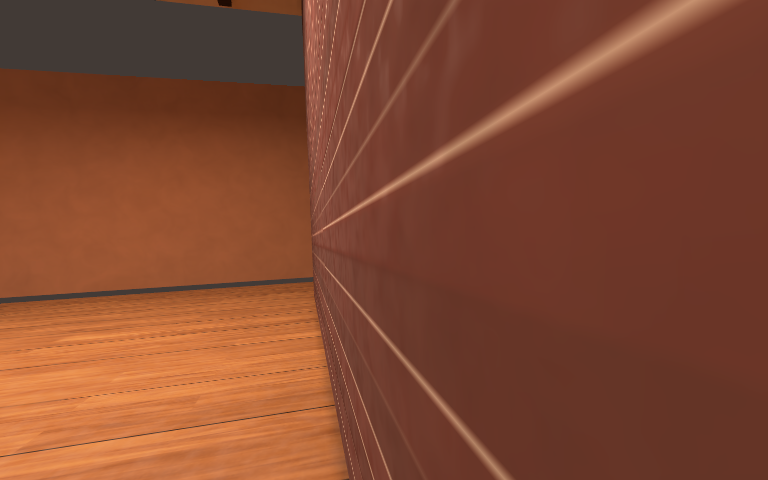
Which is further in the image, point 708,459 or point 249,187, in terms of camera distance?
point 249,187

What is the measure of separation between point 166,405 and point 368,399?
116.0cm

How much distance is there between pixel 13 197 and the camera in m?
4.621

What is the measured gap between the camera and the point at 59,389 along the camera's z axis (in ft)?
4.785

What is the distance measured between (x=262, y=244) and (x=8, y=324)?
9.419 feet

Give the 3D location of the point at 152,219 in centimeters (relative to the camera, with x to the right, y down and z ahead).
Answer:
(-341.2, -30.2, 500.6)

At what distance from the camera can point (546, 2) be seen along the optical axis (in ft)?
0.382

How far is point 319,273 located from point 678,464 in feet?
6.582

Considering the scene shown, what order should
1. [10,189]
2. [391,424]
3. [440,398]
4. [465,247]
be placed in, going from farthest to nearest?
[10,189]
[391,424]
[440,398]
[465,247]

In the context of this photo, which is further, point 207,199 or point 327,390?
point 207,199

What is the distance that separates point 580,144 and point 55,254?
6.551 metres

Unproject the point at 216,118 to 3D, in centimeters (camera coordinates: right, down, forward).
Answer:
(-257.0, -186.4, 521.1)

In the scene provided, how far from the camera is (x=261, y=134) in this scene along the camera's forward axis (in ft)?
17.588

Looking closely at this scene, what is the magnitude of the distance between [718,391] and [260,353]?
1981 millimetres

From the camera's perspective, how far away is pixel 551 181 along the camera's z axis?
0.386 feet

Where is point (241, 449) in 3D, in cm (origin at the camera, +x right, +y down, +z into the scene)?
(-41.0, 60.3, 97.8)

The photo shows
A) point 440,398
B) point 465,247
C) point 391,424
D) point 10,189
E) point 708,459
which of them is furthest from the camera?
point 10,189

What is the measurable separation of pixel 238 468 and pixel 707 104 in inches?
44.59

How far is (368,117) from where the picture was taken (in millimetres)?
419

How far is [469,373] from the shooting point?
18.4 cm

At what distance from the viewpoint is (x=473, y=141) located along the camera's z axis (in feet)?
0.555

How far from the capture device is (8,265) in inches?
181.33

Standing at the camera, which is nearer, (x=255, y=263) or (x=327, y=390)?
(x=327, y=390)
